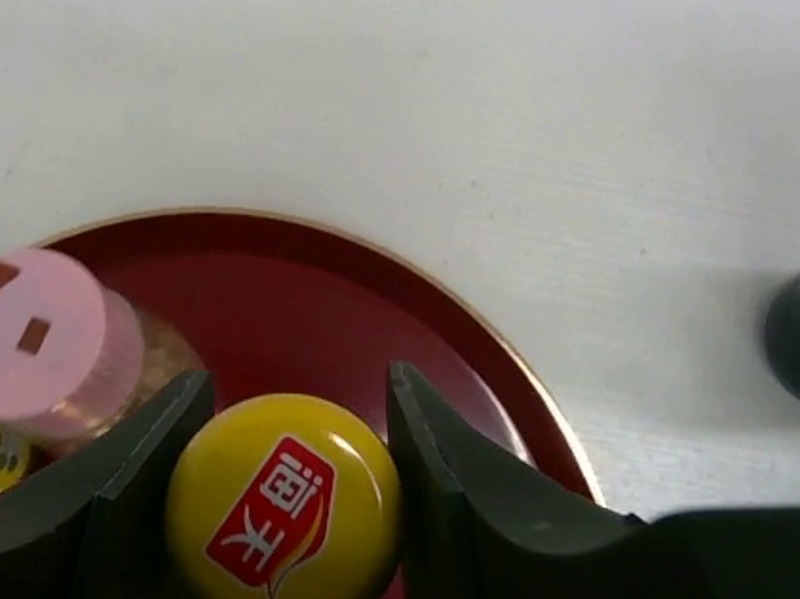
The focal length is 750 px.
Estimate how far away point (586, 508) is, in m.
0.078
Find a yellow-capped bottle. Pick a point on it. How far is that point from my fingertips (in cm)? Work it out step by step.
Where the fingertips would meet: at (299, 383), depth ~ 14.9 cm
Yellow-capped bottle: at (285, 514), depth ~ 9.3 cm
Forward = object depth - fingertip depth = 9.3 - 14.9 = -5.6 cm
Right of the fingertips ~ 0.0 cm
Down from the fingertips ~ 0.9 cm
Total distance = sqrt(forward**2 + right**2 + down**2) = sqrt((-5.6)**2 + 0.0**2 + 0.9**2) = 5.7 cm
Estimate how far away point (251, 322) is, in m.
0.307
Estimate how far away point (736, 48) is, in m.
0.344
